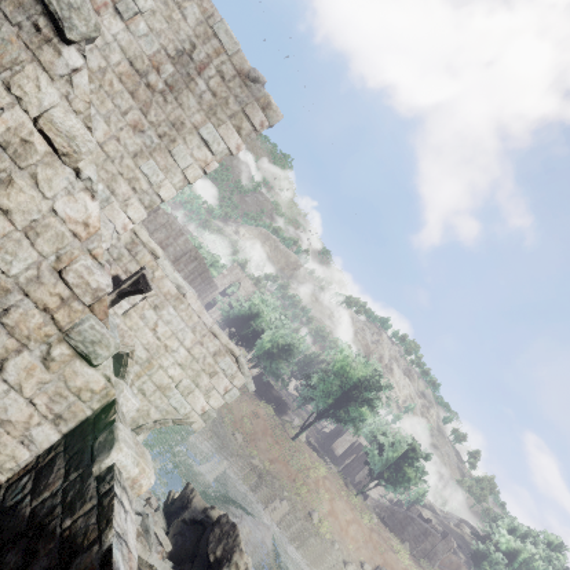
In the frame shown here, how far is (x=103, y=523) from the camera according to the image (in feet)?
15.7

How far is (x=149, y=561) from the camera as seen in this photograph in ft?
38.7

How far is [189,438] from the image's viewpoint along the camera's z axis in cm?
3329

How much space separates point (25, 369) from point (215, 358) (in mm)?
7201

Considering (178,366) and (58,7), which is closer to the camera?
(58,7)

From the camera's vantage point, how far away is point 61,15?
4.62 m

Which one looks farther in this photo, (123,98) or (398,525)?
(398,525)

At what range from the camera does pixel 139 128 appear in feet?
32.0

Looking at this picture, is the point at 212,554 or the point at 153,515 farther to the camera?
the point at 153,515

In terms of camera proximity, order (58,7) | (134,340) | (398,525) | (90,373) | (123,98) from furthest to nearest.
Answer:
(398,525)
(134,340)
(123,98)
(90,373)
(58,7)

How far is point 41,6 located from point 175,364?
954 centimetres

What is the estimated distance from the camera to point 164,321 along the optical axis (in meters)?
12.1

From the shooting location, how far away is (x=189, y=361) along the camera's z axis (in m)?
12.6

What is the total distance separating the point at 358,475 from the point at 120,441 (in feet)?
224

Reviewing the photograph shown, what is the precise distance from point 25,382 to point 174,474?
72.8 feet

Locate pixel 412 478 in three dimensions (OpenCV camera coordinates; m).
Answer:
(13.44, 20.57, 50.97)

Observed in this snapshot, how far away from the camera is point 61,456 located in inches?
240

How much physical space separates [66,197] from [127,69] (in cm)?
558

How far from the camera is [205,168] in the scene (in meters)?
10.5

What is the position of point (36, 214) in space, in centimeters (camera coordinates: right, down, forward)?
(-315, -90, 528)

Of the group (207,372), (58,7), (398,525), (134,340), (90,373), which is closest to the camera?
(58,7)

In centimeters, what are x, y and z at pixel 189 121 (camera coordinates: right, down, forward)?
(-234, -395, 1013)

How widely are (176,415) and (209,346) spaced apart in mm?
2170
